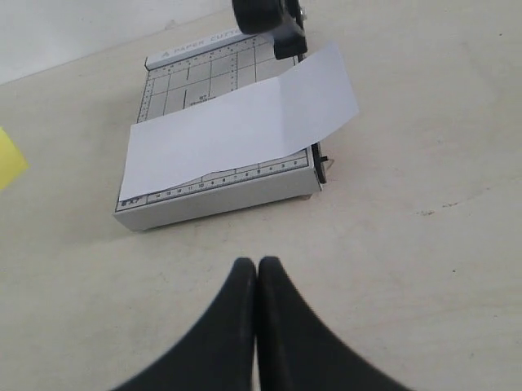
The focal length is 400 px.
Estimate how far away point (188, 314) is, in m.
0.307
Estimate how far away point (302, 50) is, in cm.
23.8
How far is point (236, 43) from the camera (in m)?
0.447
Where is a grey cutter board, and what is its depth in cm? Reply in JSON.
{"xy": [191, 73], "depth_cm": 44.1}
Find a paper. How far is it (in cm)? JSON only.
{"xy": [274, 117], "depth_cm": 35.2}
